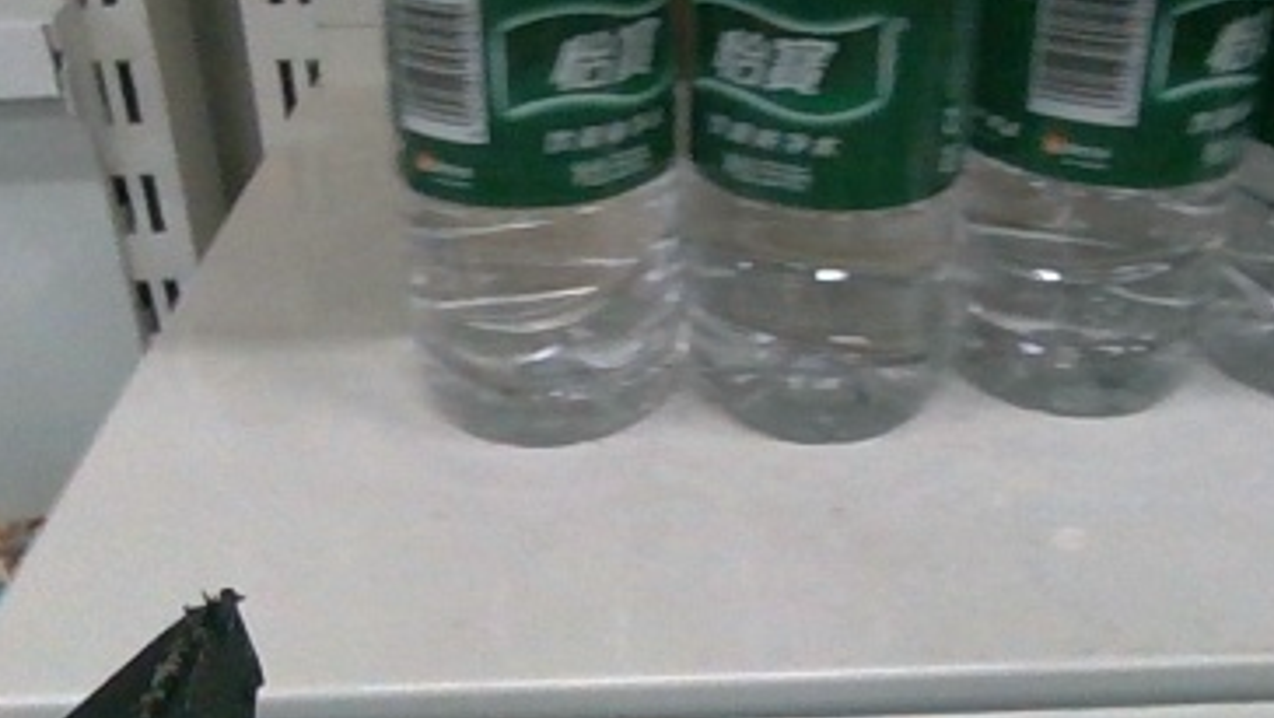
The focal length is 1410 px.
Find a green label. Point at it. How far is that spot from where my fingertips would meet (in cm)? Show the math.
Where the fingertips would meet: at (819, 665), depth ≈ 10.0 cm
Green label: at (530, 50), depth ≈ 27.5 cm
Forward = object depth − fingertip depth = 27.5 − 10.0 = 17.5 cm
Right of the fingertips ≈ -4.1 cm
Down from the fingertips ≈ -8.1 cm
Total distance = √(forward² + right² + down²) = √(17.5² + (-4.1)² + (-8.1)²) = 19.7 cm
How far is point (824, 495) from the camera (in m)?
0.31
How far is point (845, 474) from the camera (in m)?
0.32
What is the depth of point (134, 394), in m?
0.35
